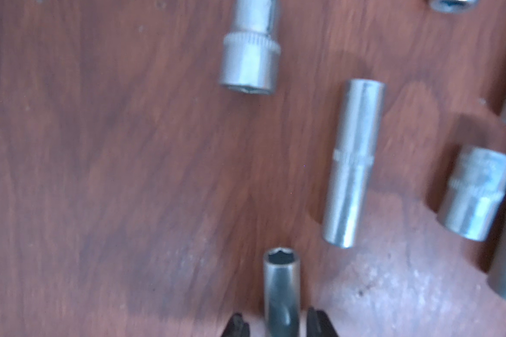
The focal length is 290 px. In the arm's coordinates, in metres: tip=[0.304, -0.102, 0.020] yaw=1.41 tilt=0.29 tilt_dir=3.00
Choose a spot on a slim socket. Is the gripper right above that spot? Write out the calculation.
Slim socket: pixel (278, 280)
Going straight down, the gripper lands at: (282, 315)
Offset right in the picture ~ -0.001 m
Offset up in the picture ~ 0.013 m
Picture right, in the arm's axes = (cos(yaw), sin(yaw)) = (cos(1.41), sin(1.41)) = (0.160, 0.987)
Picture up, in the arm's axes = (-sin(yaw), cos(yaw)) = (-0.987, 0.160)
Move = offset right * picture right + offset up * picture up = -0.001 * (0.160, 0.987) + 0.013 * (-0.987, 0.160) = (-0.013, 0.001) m
Target = tip + move = (0.304, -0.102) + (-0.013, 0.001) = (0.291, -0.101) m
Distance to move = sqrt((-0.013)**2 + 0.001**2) = 0.013 m
Lined up (within 0.02 m)? 0.013 < 0.02, so yes
